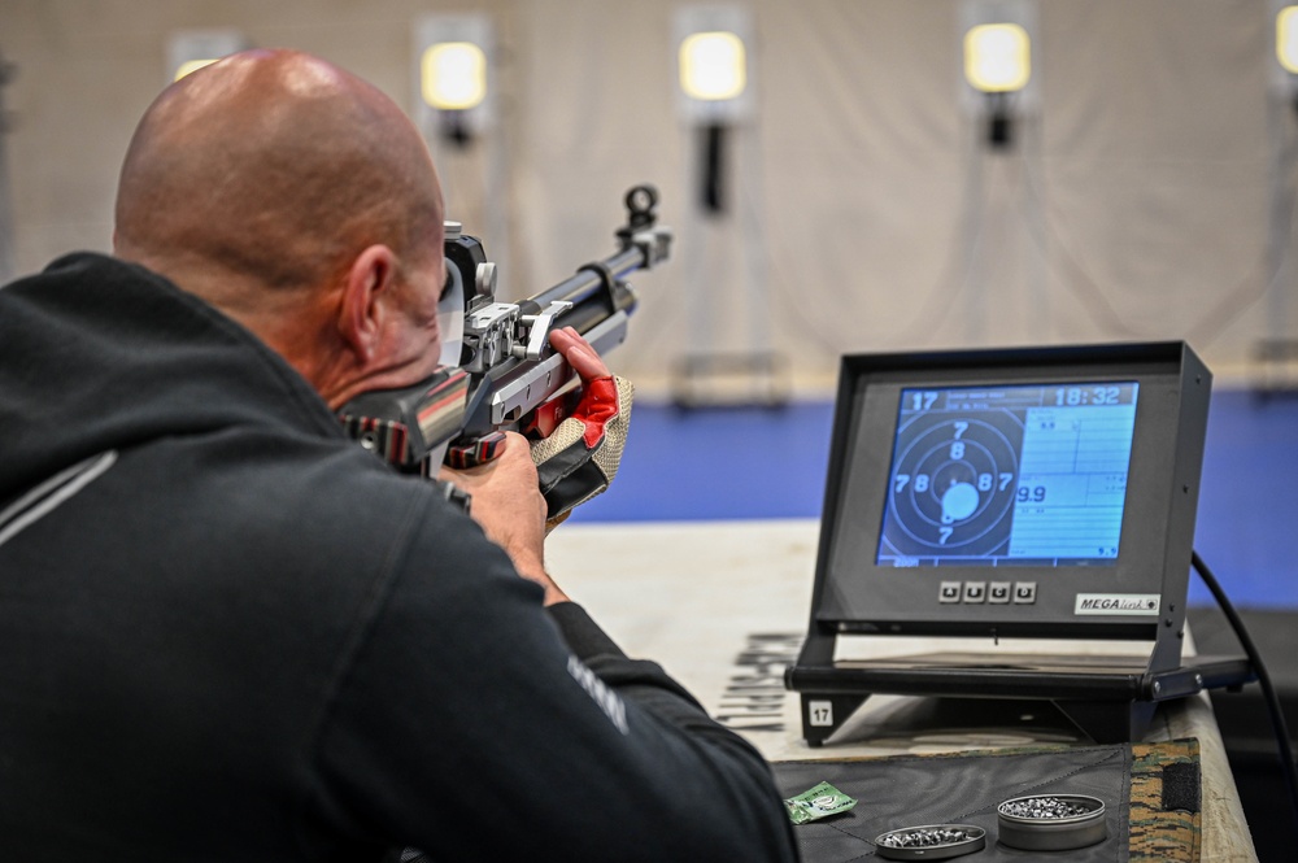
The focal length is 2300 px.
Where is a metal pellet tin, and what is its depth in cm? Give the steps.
Position in the image: (1052, 822)
Edges: (997, 823), (1105, 822)
Apparent size = √((1105 - 997)² + (823 - 822)²) = 108 px
Actual size ≈ 7.6 cm
Distance from the camera = focal length · actual size / apparent size = 2300 · 7.6 / 108 = 161.9 cm
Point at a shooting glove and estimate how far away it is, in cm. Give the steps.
Position in the image: (584, 447)
Edges: (547, 523), (622, 378)
Apparent size = √((622 - 547)² + (523 - 378)²) = 163 px
Actual size ≈ 13.2 cm
Distance from the camera = focal length · actual size / apparent size = 2300 · 13.2 / 163 = 186.3 cm
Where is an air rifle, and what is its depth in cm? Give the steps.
Position in the image: (505, 352)
Edges: (375, 453), (656, 225)
Apparent size = √((656 - 375)² + (453 - 225)²) = 362 px
Actual size ≈ 28.3 cm
Distance from the camera = focal length · actual size / apparent size = 2300 · 28.3 / 362 = 179.8 cm
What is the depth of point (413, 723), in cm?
132.6
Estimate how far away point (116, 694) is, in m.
1.323
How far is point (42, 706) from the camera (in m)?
1.337
